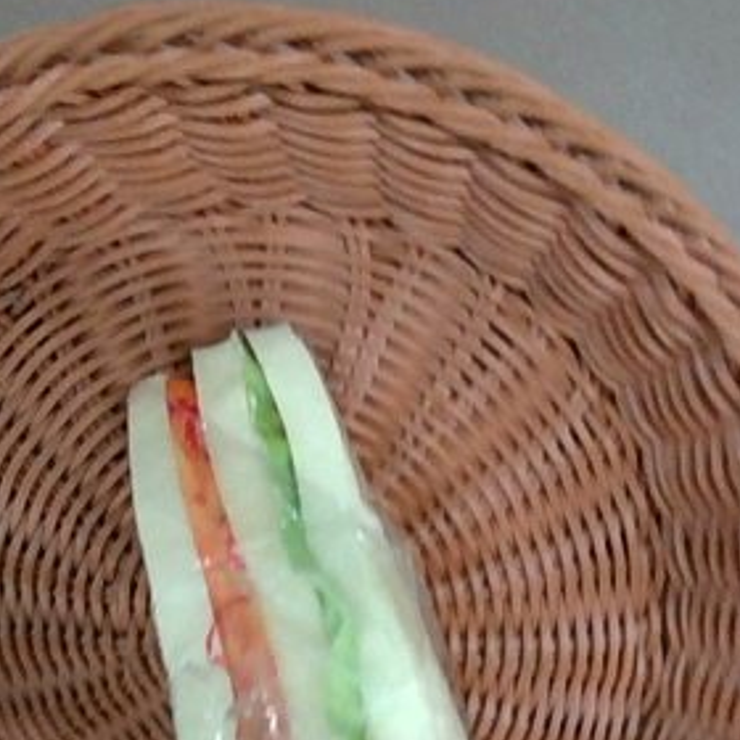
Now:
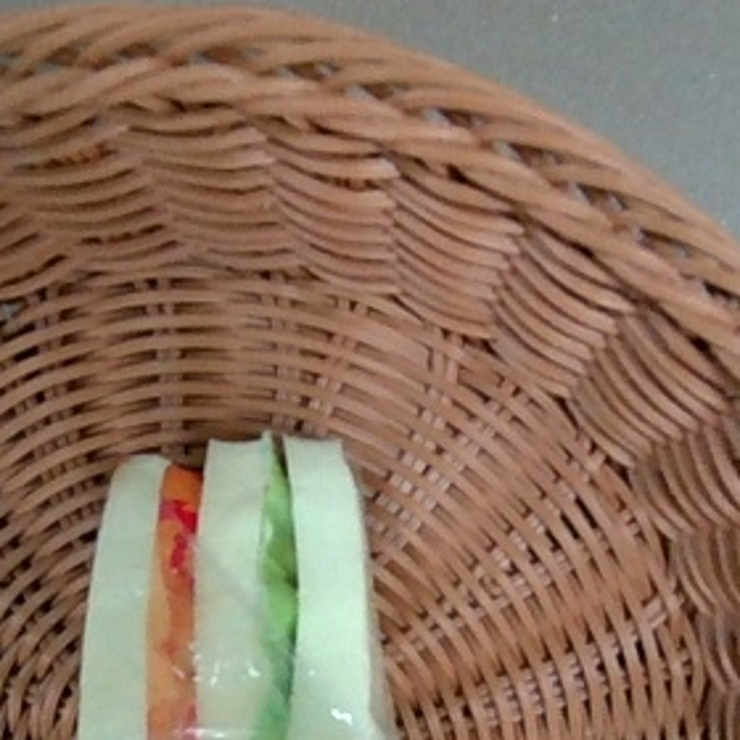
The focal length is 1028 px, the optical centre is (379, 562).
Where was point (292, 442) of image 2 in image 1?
[253, 334]
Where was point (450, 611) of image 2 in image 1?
[413, 440]
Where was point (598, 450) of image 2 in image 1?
[497, 282]
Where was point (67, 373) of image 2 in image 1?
[69, 333]
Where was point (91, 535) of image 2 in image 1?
[120, 451]
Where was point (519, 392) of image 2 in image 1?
[422, 253]
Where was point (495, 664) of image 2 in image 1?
[459, 473]
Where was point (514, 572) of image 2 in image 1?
[455, 396]
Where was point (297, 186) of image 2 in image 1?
[200, 132]
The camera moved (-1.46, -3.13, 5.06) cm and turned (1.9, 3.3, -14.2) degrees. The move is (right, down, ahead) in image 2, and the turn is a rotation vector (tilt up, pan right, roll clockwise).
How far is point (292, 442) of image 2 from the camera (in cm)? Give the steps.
In image 1: (253, 334)
Lens distortion: small
Without the rotation = (253, 334) rotated by (-1.9, -3.3, 14.2) degrees = (250, 337)
Parallax in y = 337 − 442 = -105 px
Pixels from centre = 337 − 562 = -225 px
Depth = (focal length × move down − pixels from centre × move ahead) / parallax = (1028 × (-3.13) − (-225) × 5.06) / (-105) = (-3217.64 − (-1138.5)) / (-105) = -2079.14 / (-105) = 19.8 cm
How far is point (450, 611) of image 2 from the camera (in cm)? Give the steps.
In image 1: (413, 440)
Lens distortion: small
Without the rotation = (413, 440) rotated by (-1.9, -3.3, 14.2) degrees = (379, 479)
Parallax in y = 479 − 611 = -132 px
Pixels from centre = 479 − 562 = -83 px
Depth = (focal length × move down − pixels from centre × move ahead) / parallax = (1028 × (-3.13) − (-83) × 5.06) / (-132) = (-3217.64 − (-419.98)) / (-132) = -2797.66 / (-132) = 21.2 cm
